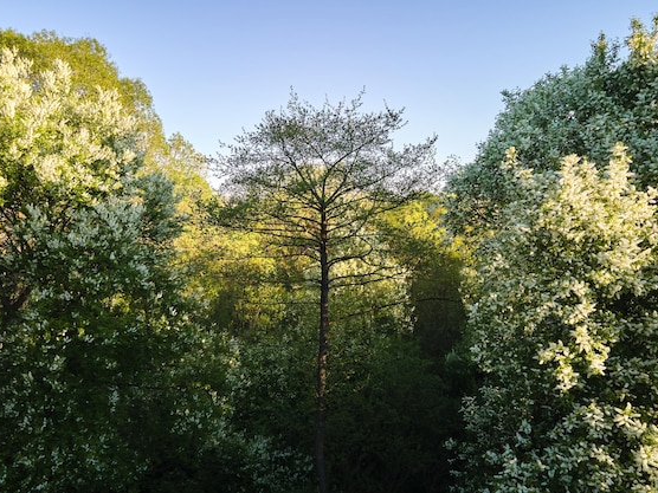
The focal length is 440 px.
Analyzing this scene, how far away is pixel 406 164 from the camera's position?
53.0 feet

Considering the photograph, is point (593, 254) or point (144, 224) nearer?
point (593, 254)

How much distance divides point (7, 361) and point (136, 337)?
351 cm

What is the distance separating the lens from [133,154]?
1645 centimetres

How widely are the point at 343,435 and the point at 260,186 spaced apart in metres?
12.3

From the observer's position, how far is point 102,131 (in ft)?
54.5

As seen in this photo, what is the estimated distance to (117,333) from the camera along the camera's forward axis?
12.9 meters

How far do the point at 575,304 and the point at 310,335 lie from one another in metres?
17.0

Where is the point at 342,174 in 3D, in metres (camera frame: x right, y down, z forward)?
(0.47, -2.55, 15.71)

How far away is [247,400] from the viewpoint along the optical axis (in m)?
23.7

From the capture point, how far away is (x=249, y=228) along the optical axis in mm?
16410

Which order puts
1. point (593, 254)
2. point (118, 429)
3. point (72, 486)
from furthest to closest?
point (118, 429) → point (72, 486) → point (593, 254)

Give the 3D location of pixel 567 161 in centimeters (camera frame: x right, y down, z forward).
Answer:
(541, -194, 1024)

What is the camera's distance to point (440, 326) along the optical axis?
37.2 metres

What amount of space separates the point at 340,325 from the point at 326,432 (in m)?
7.20

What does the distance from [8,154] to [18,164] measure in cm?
41

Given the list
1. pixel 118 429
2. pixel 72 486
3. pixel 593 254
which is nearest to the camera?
pixel 593 254

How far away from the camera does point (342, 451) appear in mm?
20260

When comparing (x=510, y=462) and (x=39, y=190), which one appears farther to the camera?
(x=39, y=190)

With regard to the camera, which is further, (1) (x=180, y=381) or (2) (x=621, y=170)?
(1) (x=180, y=381)

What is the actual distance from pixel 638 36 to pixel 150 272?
656 inches

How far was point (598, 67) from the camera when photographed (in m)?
14.3

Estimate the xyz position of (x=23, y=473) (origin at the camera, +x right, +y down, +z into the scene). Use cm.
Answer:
(-800, 594, 1140)
